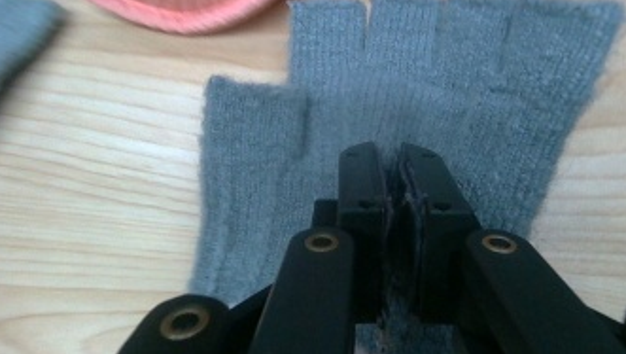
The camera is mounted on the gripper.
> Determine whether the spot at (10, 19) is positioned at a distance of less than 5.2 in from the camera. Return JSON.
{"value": false}
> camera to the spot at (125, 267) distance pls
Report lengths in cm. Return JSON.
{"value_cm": 14.6}
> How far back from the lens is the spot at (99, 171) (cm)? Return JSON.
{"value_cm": 16.3}
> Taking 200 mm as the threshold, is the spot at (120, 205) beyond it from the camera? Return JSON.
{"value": false}
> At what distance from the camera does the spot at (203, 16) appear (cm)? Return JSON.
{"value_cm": 17.3}
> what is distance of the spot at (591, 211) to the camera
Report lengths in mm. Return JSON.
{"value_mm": 135}
